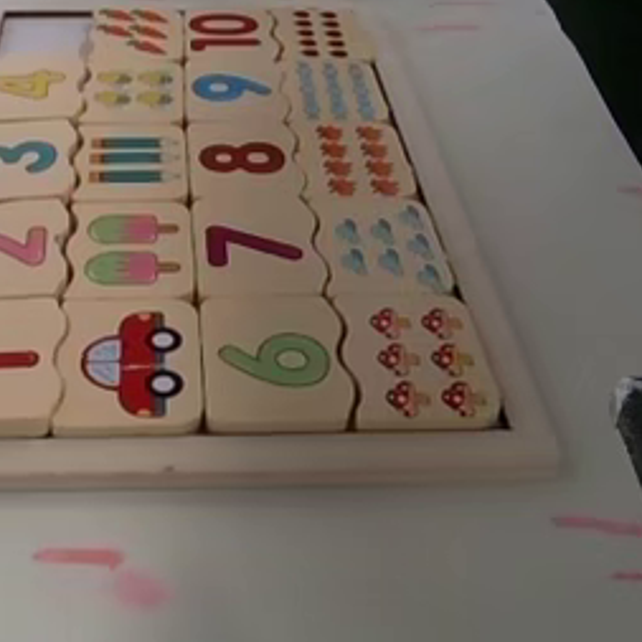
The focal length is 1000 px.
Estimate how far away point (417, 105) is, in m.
0.281
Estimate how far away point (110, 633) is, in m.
0.154
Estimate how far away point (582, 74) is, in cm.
30.2
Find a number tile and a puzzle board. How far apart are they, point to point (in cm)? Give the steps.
Number tile: at (272, 371), depth ≈ 19.4 cm
Puzzle board: at (194, 262), depth ≈ 22.1 cm
Difference in the image plane ≈ 2.7 cm
Depth difference = 22.1 - 19.4 = 2.7 cm
Total distance = √(difference in the image plane² + depth difference²) = √(2.7² + 2.7²) = 3.8 cm
